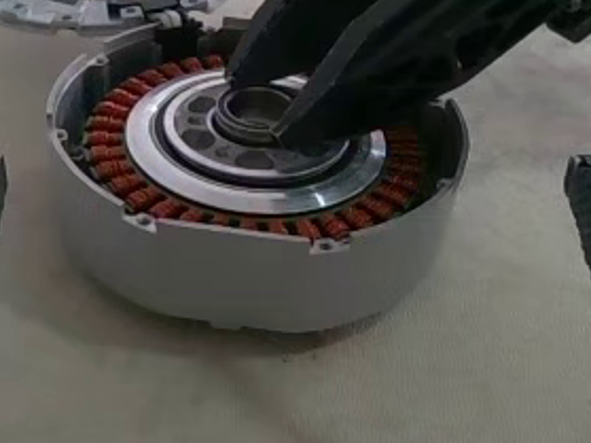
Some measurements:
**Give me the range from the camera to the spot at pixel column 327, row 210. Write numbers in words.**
Eighteen centimetres.

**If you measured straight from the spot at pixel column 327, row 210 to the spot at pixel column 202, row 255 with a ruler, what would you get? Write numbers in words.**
Three centimetres.

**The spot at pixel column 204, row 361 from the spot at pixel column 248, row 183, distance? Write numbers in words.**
Four centimetres.

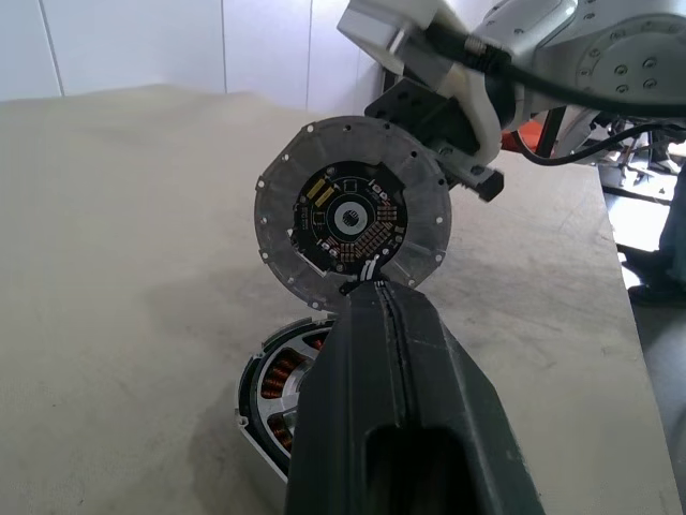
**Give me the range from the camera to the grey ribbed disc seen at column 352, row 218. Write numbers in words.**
Sixteen centimetres.

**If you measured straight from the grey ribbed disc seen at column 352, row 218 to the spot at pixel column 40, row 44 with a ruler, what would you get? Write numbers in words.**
Sixty-nine centimetres.

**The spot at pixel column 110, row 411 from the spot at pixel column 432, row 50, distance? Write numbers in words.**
Eighteen centimetres.

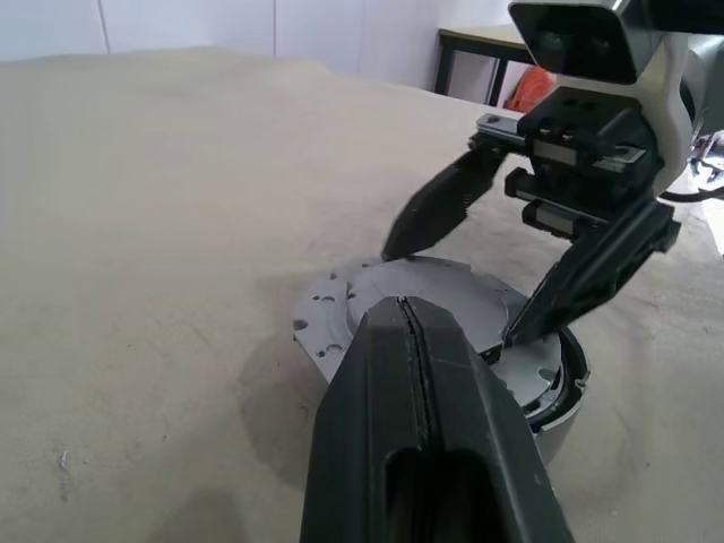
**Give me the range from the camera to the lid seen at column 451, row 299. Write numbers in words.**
Seventeen centimetres.

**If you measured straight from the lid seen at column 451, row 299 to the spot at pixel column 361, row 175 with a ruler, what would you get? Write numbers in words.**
Twenty-three centimetres.

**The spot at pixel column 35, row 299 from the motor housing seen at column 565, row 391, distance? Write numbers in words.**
Twenty-two centimetres.

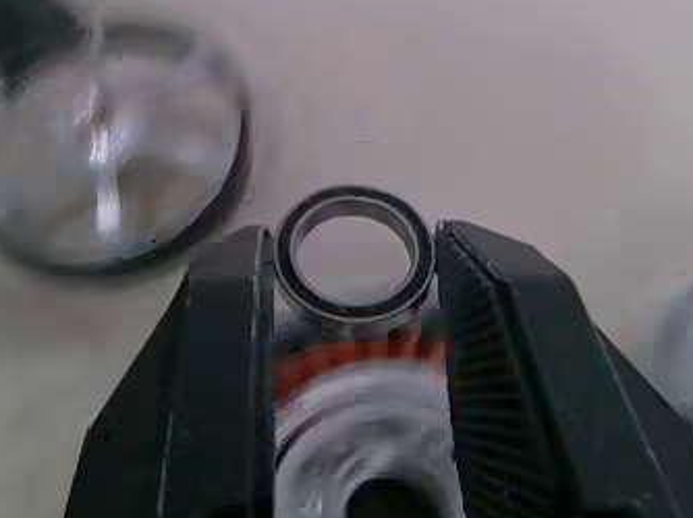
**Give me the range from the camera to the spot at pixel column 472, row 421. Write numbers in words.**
Eight centimetres.

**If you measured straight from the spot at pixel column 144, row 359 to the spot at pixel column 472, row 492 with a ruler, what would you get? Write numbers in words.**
Three centimetres.

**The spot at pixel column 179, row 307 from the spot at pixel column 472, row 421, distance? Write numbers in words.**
Three centimetres.

